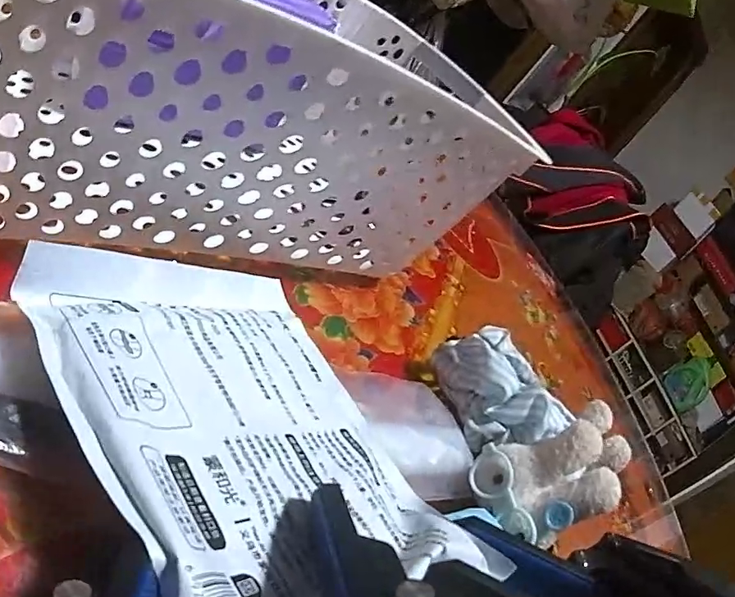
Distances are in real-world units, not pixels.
Measured point to point, the spot at pixel (x=411, y=97) and the spot at pixel (x=553, y=113) are 89.9 centimetres apart.
The z-distance from the camera to the spot at pixel (x=611, y=433) is 41.8 centimetres.
Between the spot at pixel (x=411, y=97) and the spot at pixel (x=134, y=275), the object deeper in the scene is the spot at pixel (x=411, y=97).
In this photo, of the spot at pixel (x=553, y=113) and the spot at pixel (x=232, y=1), the one closer to the camera is the spot at pixel (x=232, y=1).
Looking through the camera, the spot at pixel (x=577, y=280) is about 83.5 centimetres away.
The estimated depth of the spot at pixel (x=568, y=344) from the camera is 47.3 centimetres.
